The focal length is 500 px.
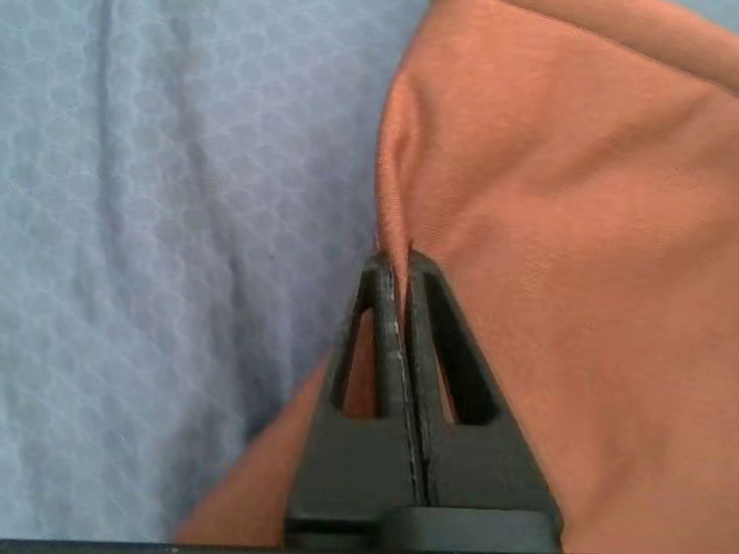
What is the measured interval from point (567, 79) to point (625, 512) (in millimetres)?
126

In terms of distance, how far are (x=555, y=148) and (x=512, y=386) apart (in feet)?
0.231

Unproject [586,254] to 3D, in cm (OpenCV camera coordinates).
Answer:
(6.2, -0.6, 14.5)

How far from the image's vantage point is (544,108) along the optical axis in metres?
0.149

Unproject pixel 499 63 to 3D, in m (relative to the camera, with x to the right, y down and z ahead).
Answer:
(0.037, -0.062, 0.146)

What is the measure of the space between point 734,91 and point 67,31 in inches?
7.65

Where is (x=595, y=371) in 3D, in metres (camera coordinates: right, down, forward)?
(0.065, 0.027, 0.145)

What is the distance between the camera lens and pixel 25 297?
0.402 ft

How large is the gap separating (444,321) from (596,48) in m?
0.106

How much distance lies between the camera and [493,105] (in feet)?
0.473

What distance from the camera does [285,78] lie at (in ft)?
0.466

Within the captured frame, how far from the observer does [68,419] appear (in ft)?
0.410

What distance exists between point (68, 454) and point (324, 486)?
0.090 metres

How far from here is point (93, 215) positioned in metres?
0.126

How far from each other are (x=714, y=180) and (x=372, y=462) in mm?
147

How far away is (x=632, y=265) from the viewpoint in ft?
0.487

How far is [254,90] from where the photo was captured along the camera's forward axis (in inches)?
5.47

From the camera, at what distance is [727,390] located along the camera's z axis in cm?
15.1
